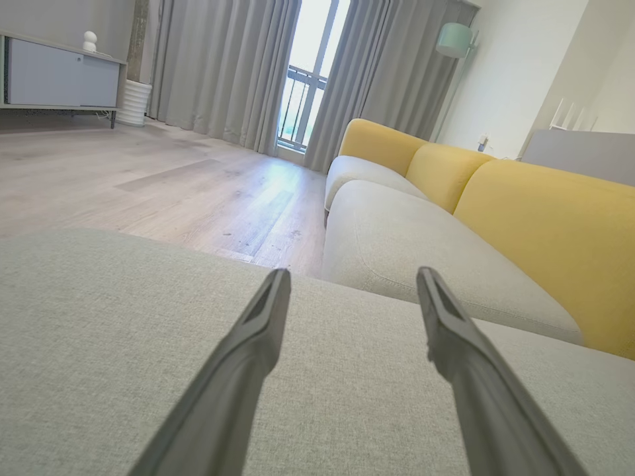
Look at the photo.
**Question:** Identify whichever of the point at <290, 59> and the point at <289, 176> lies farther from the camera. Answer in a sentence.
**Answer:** Of the point at <290, 59> and the point at <289, 176>, the one farther from the camera is the point at <290, 59>.

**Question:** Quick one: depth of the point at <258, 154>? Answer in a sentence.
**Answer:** From the viewpoint of this photo, the point at <258, 154> is 3.53 m away.

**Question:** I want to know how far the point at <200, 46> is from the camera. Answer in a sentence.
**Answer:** Measured from the camera, the point at <200, 46> is 3.35 m away.

